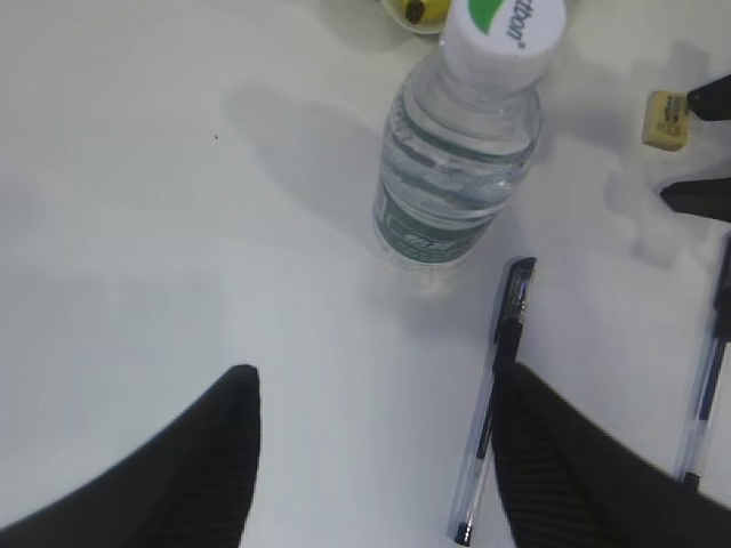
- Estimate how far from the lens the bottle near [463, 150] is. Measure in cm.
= 19.1
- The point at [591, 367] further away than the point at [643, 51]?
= nope
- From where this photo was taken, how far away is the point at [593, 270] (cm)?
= 32.0
